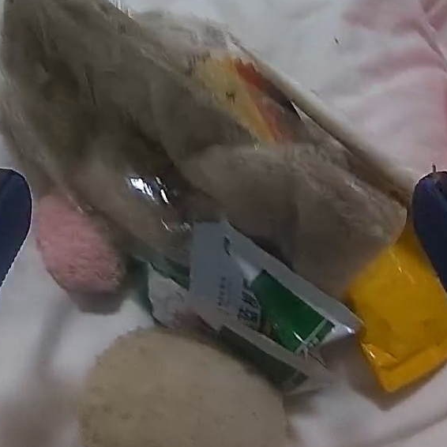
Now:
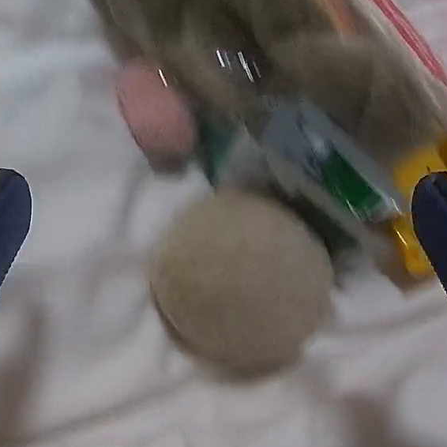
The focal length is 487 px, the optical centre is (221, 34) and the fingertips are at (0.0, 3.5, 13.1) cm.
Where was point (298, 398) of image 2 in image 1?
out of view
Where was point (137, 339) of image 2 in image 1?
out of view
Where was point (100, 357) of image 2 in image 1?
out of view
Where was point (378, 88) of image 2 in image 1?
[306, 202]
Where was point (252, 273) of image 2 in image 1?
[173, 420]
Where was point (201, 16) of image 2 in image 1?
[107, 138]
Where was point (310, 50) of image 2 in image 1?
[227, 167]
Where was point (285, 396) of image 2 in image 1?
out of view
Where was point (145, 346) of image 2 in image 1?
out of view
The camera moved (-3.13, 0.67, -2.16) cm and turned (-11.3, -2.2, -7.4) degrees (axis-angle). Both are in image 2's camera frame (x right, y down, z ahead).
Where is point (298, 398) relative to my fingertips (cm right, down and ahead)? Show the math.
In image 1: out of view, so can't triangulate
Estimated depth ≈ 15.0 cm
Right of the camera ≈ 3.0 cm
Down from the camera ≈ 14.3 cm
Offset = (right, down, depth) - fingertips = (3.0, 14.3, 15.0) - (0.0, 3.5, 13.1) = (3.0, 10.8, 1.9) cm
Between the fingers? no
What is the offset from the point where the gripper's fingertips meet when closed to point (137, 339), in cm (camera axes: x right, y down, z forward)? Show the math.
In image 1: out of view, so can't triangulate
Estimated depth ≈ 15.0 cm
Right of the camera ≈ -3.1 cm
Down from the camera ≈ 11.1 cm
Offset = (right, down, depth) - fingertips = (-3.1, 11.1, 15.0) - (0.0, 3.5, 13.1) = (-3.1, 7.6, 1.9) cm
Between the fingers? no
